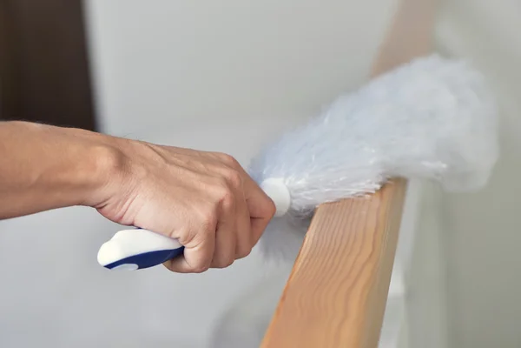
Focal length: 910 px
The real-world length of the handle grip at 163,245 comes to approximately 15.5 centimetres.
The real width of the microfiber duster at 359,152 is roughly 9.1 centimetres.
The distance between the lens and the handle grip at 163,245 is 71.2 centimetres.
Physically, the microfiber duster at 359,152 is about 39.4 centimetres in length.
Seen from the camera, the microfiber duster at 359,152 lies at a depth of 82.3 centimetres.
